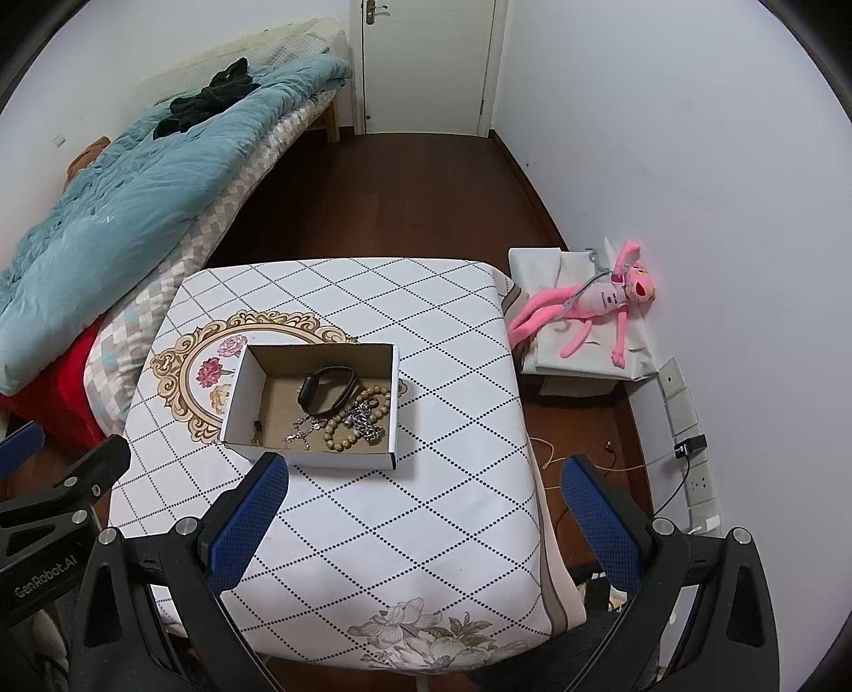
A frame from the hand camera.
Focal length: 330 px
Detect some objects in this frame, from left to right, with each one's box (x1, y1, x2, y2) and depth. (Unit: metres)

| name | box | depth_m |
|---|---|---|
| white cardboard box | [220, 343, 399, 470] | 0.374 |
| black fitness band | [297, 366, 358, 418] | 0.355 |
| brown bead bracelet | [323, 386, 390, 452] | 0.370 |
| pink panther plush toy | [509, 241, 656, 368] | 0.675 |

